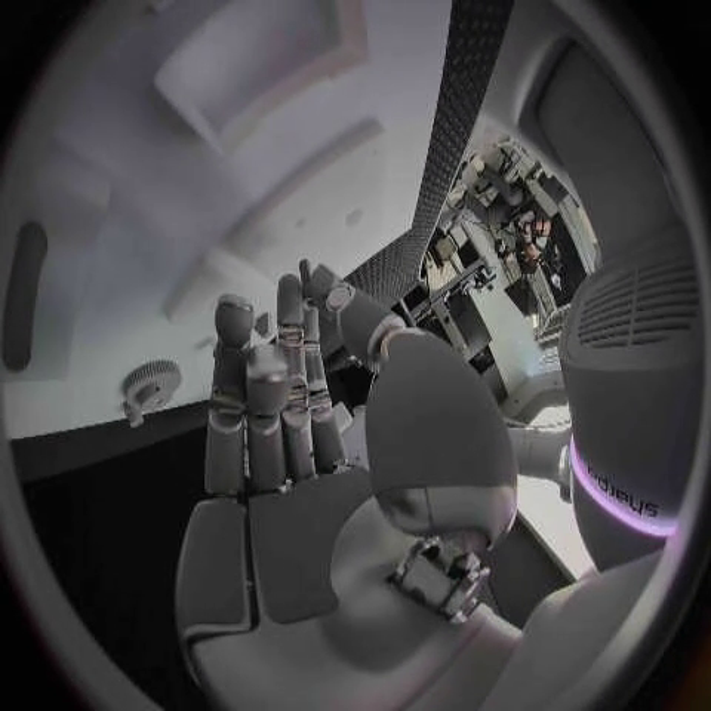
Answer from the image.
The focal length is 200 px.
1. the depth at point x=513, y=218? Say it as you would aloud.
One hundred seventy-one centimetres
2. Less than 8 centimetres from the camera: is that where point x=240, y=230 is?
No
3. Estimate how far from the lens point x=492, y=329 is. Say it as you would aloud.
Three hundred three centimetres
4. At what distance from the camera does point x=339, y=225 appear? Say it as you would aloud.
Sixteen centimetres
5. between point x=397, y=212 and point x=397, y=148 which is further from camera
Point x=397, y=212
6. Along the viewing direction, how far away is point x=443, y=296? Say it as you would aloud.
One hundred twenty centimetres
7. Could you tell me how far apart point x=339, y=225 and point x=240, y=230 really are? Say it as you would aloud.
Eight centimetres
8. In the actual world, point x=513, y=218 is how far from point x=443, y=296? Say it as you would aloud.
One hundred seventy-five centimetres
